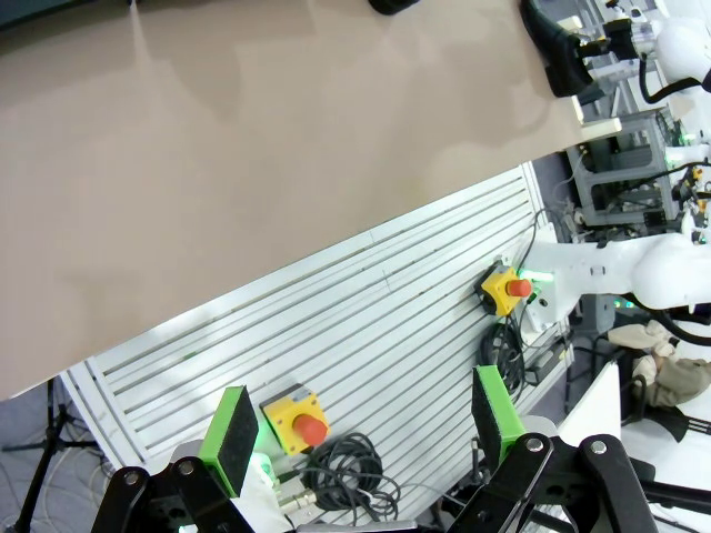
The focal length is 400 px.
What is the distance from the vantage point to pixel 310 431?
1.692ft

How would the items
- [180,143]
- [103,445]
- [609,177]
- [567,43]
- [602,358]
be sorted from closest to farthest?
[180,143] < [103,445] < [567,43] < [609,177] < [602,358]

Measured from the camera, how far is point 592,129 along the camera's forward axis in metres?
1.143

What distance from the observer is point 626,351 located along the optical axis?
7.807ft

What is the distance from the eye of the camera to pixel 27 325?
30.0cm

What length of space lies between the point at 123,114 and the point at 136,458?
0.452 meters

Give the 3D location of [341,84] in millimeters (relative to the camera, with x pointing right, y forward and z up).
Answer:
(-22, 487, 245)

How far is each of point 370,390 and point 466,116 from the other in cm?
49.1

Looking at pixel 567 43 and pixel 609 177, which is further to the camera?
pixel 609 177

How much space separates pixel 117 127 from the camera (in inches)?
13.60

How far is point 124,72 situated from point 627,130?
2.416 metres

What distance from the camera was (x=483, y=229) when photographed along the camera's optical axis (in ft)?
2.719

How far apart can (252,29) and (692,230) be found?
2.626 metres

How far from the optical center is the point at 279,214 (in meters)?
0.448

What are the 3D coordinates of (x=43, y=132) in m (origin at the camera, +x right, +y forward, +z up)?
(-0.318, 0.301, 0.142)

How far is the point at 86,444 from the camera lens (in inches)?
33.14

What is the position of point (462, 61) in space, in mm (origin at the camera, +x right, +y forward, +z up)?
(178, 610, 362)

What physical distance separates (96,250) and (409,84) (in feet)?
1.535

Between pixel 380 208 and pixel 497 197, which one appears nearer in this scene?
pixel 380 208

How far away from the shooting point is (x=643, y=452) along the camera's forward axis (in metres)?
1.898

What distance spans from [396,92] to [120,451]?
64.4 cm

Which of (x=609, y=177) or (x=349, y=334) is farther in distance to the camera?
(x=609, y=177)

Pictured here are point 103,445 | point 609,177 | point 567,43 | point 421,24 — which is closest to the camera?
point 103,445
